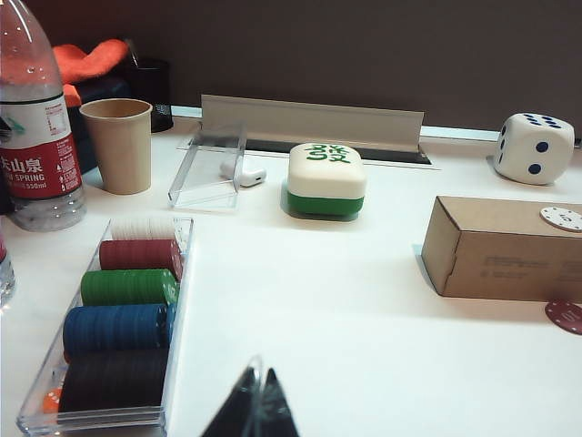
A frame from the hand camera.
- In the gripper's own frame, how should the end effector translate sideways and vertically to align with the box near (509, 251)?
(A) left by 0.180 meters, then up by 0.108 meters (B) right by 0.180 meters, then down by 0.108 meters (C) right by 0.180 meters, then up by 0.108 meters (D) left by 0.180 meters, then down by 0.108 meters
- B
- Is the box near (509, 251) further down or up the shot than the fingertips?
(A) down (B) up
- B
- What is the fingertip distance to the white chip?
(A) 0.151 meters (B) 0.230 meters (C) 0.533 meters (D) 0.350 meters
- D
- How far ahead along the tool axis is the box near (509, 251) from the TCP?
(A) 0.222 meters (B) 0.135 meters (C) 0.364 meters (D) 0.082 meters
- A
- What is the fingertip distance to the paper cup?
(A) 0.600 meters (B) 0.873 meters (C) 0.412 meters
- C
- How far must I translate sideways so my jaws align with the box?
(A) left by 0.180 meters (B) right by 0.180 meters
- B
